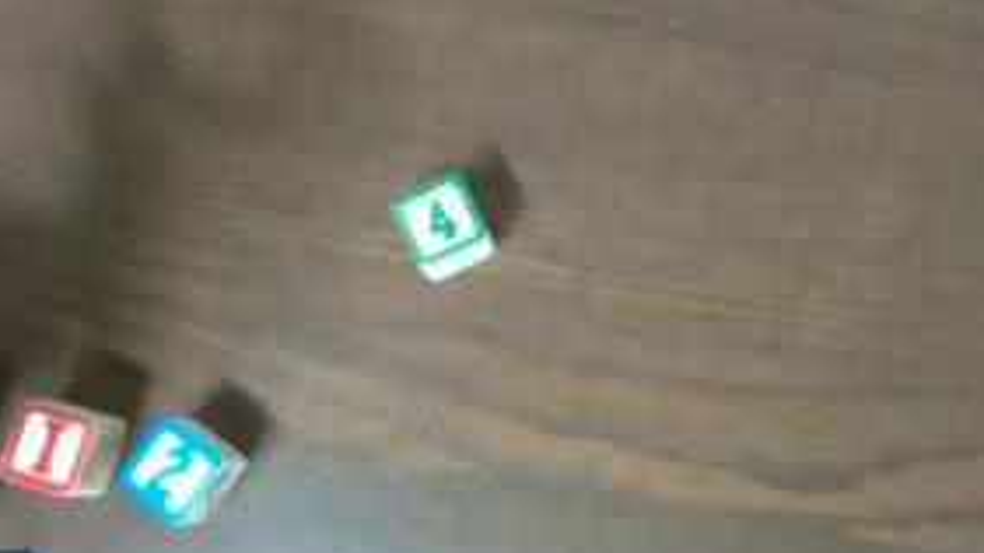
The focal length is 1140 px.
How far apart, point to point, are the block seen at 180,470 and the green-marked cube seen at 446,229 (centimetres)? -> Around 13.3cm, point to point.
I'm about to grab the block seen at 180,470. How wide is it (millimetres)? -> About 35mm across.
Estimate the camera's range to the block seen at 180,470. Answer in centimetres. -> 42.2cm.
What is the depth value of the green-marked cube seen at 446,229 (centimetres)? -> Approximately 44.1cm.
